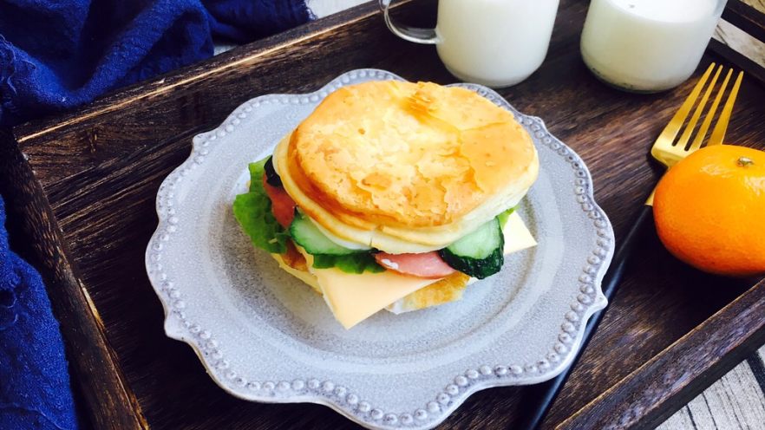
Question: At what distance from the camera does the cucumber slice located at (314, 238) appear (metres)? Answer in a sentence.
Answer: It's 0.386 m away.

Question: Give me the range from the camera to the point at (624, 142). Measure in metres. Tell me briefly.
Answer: 0.491 m, roughly.

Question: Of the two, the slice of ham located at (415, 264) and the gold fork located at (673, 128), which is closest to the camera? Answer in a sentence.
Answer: The nearer one is the slice of ham.

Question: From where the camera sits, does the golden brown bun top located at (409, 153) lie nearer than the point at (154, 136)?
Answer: yes

